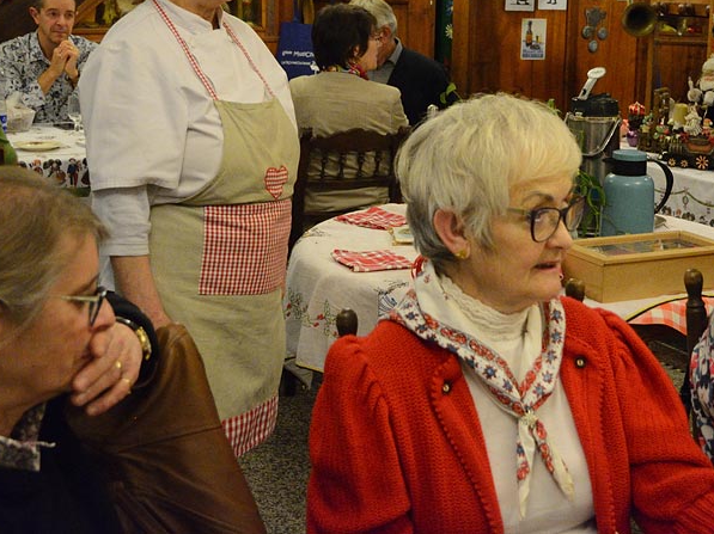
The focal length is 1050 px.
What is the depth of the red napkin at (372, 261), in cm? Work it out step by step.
Opposite edges: (333, 260), (413, 261)
Physical span ~ 22.1 cm
Span in the image = sqrt((413 - 333)**2 + (261 - 260)**2) = 80 px
Depth = focal length * physical span / span in the image = 1050 * 22.1 / 80 = 290.1 cm
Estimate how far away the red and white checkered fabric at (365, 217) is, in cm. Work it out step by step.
Opposite edges: (334, 219), (406, 219)
Physical span ~ 23.2 cm
Span in the image = 406 - 334 = 72 px
Depth = focal length * physical span / span in the image = 1050 * 23.2 / 72 = 338.3 cm
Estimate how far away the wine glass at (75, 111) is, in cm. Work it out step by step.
Opposite edges: (72, 92), (80, 130)
Physical span ~ 19.0 cm
Span in the image = sqrt((80 - 72)**2 + (130 - 92)**2) = 39 px
Depth = focal length * physical span / span in the image = 1050 * 19.0 / 39 = 511.5 cm
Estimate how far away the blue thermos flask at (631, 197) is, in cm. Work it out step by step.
Opposite edges: (633, 148), (633, 234)
Physical span ~ 24.8 cm
Span in the image = 234 - 148 = 86 px
Depth = focal length * physical span / span in the image = 1050 * 24.8 / 86 = 302.8 cm
